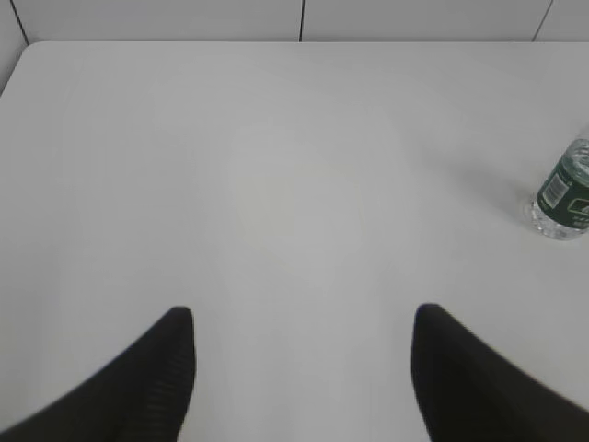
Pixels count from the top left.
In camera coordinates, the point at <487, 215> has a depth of 48.3 centimetres.
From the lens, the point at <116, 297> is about 39.0 centimetres away.
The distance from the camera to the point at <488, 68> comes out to 69.0 centimetres.
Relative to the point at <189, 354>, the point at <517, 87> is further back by 54.7 centimetres.
